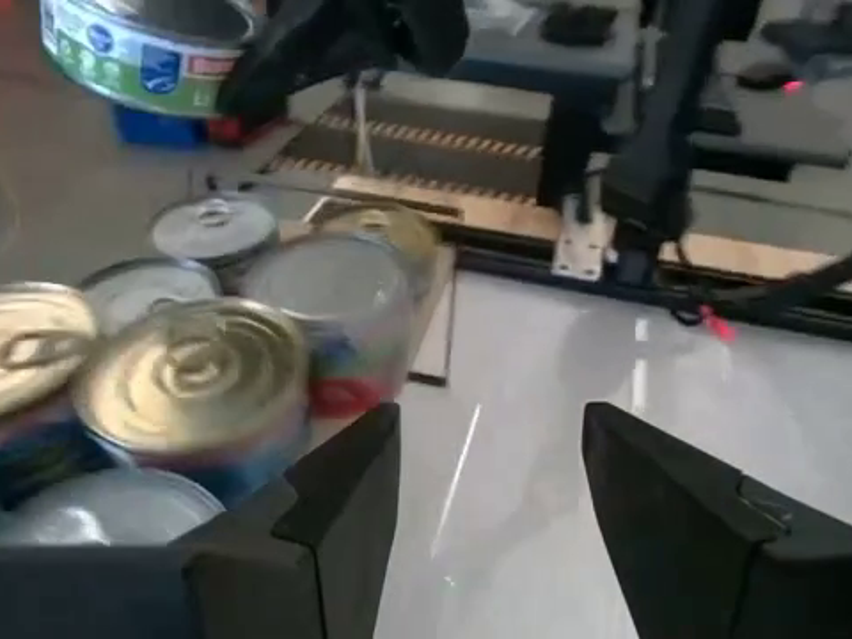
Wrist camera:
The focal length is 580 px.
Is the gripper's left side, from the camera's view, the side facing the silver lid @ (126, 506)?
Yes.
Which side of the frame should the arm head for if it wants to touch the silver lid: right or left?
Left.
